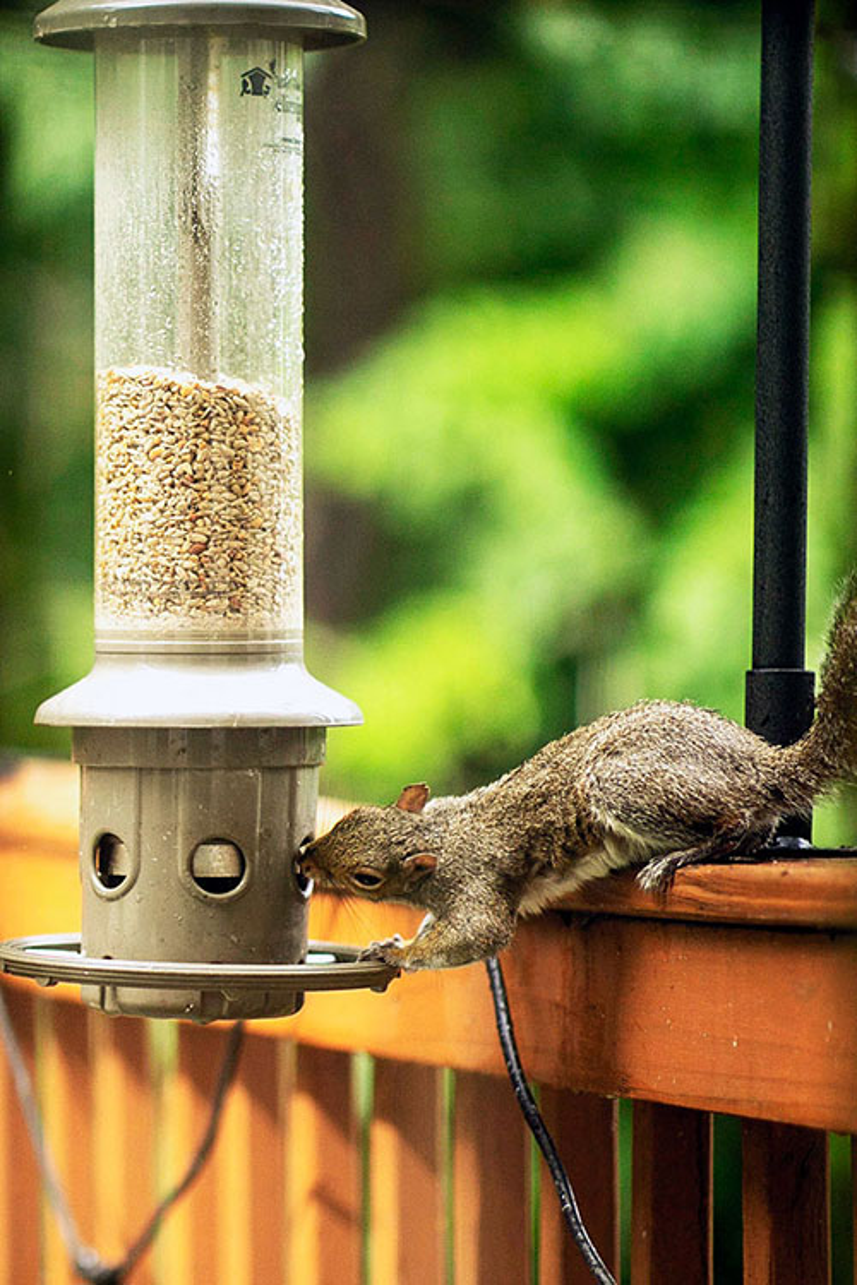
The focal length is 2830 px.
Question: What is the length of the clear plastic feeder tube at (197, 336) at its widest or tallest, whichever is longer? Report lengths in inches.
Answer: Around 12.0 in, longest side.

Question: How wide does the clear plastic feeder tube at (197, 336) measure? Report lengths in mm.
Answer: 100 mm

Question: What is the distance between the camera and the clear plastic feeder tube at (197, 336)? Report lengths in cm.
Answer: 141.4 cm, roughly.

